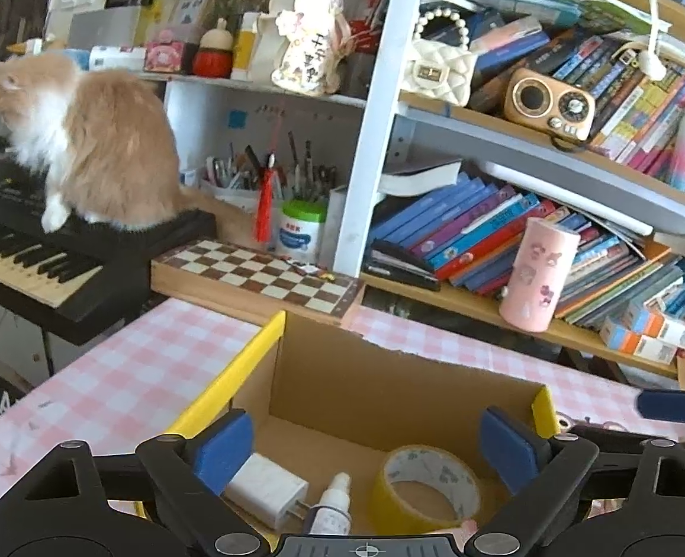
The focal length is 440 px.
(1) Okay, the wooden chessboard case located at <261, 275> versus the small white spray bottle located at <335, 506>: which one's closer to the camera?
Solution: The small white spray bottle
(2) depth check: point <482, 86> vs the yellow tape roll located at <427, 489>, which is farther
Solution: Point <482, 86>
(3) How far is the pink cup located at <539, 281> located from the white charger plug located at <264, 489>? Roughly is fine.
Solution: 489 mm
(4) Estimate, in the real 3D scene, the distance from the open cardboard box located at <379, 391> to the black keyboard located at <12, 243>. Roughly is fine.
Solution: 653 mm
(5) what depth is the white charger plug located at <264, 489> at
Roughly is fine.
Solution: 294 mm
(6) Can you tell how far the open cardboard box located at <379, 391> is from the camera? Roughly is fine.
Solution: 369 mm
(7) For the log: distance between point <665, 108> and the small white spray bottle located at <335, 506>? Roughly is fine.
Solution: 740 mm
